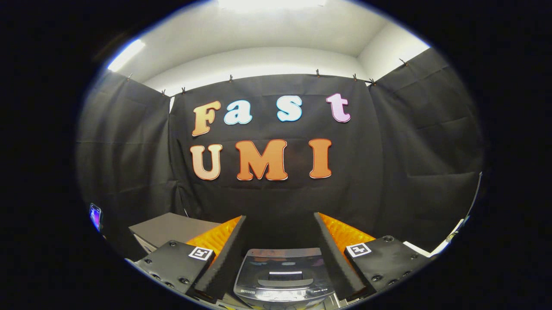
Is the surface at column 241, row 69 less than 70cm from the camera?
No.
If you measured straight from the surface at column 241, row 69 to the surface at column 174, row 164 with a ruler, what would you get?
Approx. 136.5cm.
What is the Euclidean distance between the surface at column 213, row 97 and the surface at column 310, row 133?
Approx. 99.2cm.
